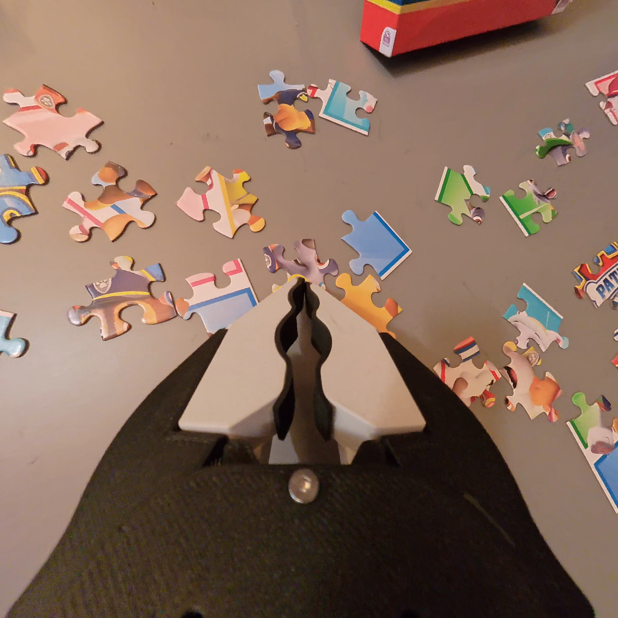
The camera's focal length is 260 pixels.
If I'm looking through this camera, how far away is pixel column 415, row 411? Answer: 6.8 cm
Give the depth of pixel column 590, row 434 relative to the camera. Answer: 17.7 cm
Give me the depth of pixel column 296, row 171. Answer: 17.4 cm
am i right that pixel column 219, row 393 is further from camera than pixel column 448, row 82
Yes or no? Answer: No
Could you estimate how far pixel column 439, row 120 is from the camera? Answer: 20.1 cm
